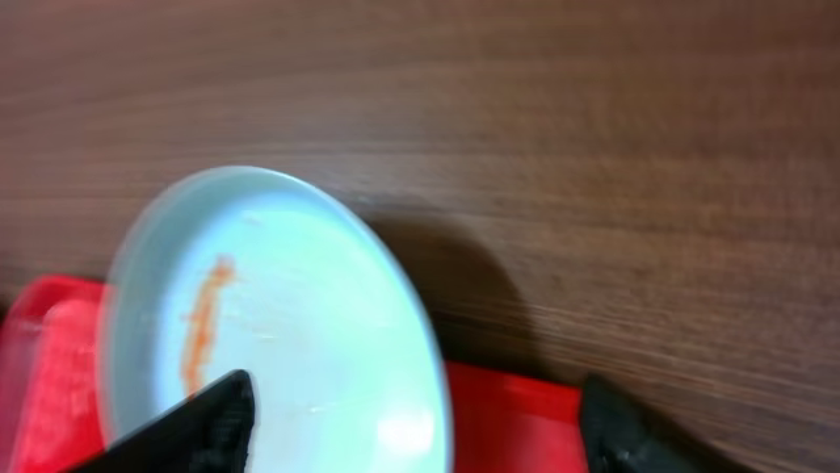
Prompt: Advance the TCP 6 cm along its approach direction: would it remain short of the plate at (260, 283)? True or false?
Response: true

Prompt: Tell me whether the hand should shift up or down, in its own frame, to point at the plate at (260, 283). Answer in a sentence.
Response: For pointing at the plate at (260, 283), the required vertical shift in the tool frame is down.

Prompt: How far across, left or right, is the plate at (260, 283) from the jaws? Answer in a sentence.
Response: Taken left-right from the claw, the plate at (260, 283) is located 0.071 m left.

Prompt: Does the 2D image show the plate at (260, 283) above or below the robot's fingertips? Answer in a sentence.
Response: The plate at (260, 283) appears above the robot's fingertips in the 2D image.

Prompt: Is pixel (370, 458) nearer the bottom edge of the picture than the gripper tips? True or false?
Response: True.

